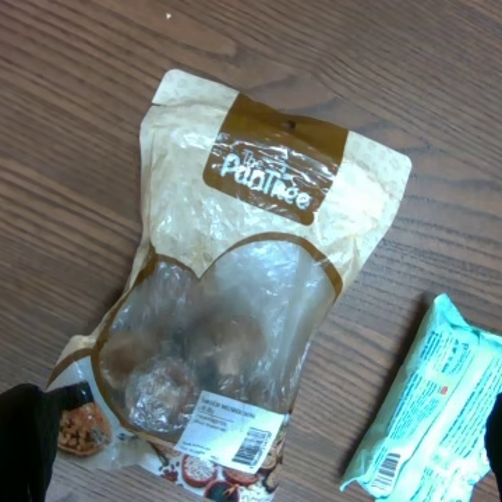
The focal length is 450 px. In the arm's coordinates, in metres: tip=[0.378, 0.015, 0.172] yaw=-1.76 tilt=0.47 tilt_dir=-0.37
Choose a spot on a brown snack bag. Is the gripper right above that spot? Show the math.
Brown snack bag: at (274, 188)
Going straight down, the gripper lands at: (240, 316)
Offset right in the picture ~ 0.018 m
Offset up in the picture ~ 0.070 m
Picture right, in the arm's axes = (cos(yaw), sin(yaw)) = (cos(-1.76), sin(-1.76)) = (-0.188, -0.982)
Picture up, in the arm's axes = (-sin(yaw), cos(yaw)) = (0.982, -0.188)
Move = offset right * picture right + offset up * picture up = 0.018 * (-0.188, -0.982) + 0.070 * (0.982, -0.188) = (0.065, -0.031) m
Target = tip + move = (0.378, 0.015) + (0.065, -0.031) = (0.443, -0.016) m
Length of the move = sqrt(0.065**2 + (-0.031)**2) = 0.072 m
Lined up (within 0.02 m)? 0.072 >= 0.02, so no
